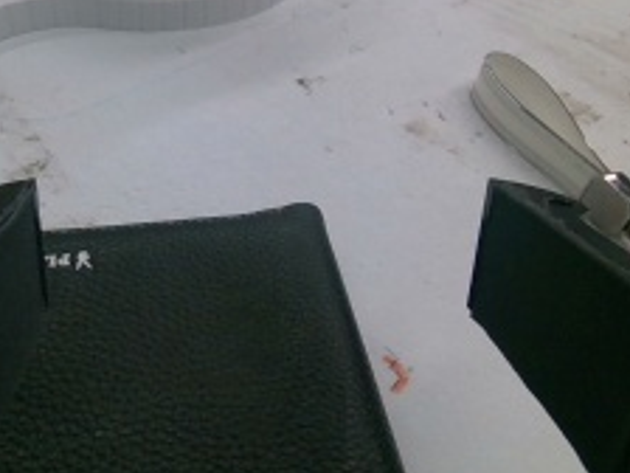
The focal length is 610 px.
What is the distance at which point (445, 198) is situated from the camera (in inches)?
8.93

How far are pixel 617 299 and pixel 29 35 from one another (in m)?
0.262

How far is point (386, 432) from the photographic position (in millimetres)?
153

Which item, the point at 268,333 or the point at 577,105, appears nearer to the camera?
the point at 268,333

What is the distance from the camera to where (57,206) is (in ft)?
0.634

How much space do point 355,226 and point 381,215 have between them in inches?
0.45

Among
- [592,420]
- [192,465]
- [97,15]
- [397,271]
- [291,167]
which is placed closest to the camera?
[592,420]

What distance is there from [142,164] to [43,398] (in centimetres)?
9.8

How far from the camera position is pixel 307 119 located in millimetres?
246

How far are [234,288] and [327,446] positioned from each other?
0.163 ft

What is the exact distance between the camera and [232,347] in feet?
0.523

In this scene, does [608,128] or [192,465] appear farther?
[608,128]

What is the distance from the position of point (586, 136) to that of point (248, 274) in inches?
6.45

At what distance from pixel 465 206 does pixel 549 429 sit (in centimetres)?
8.0

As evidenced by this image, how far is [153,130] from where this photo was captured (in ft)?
0.745

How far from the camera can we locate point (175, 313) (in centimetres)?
16.4

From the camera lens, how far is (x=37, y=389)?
5.59 inches

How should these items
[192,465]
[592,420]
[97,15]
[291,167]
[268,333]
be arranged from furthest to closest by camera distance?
1. [97,15]
2. [291,167]
3. [268,333]
4. [192,465]
5. [592,420]

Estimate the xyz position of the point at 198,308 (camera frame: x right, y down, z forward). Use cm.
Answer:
(-3.2, 2.0, 16.6)

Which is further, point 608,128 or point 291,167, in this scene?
point 608,128

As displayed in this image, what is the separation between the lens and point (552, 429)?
173 millimetres

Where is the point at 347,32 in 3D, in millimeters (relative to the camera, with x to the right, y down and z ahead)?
(15, -98, 296)

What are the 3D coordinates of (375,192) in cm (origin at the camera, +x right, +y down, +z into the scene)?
(2.0, -1.6, 22.3)
